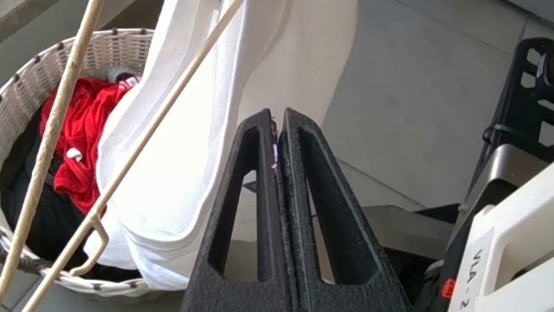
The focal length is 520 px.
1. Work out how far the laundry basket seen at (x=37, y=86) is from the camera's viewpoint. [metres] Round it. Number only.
0.69
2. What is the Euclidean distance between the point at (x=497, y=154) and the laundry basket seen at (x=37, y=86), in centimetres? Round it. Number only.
59
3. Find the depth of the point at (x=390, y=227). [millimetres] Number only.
770
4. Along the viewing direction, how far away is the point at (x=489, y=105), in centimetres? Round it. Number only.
132
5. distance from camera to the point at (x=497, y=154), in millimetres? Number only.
585
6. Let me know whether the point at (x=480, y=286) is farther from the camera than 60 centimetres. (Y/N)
N.
